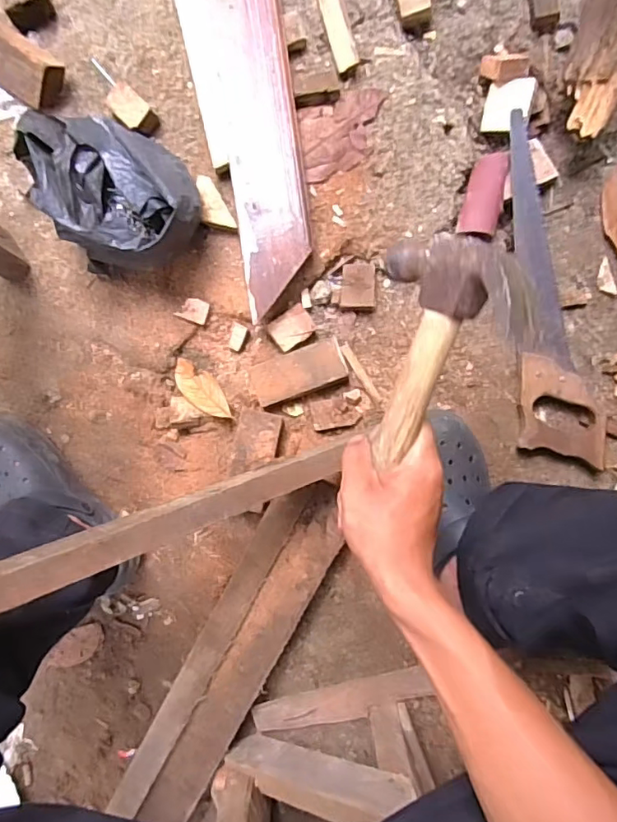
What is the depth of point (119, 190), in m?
0.591
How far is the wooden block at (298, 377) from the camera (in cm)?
70.0
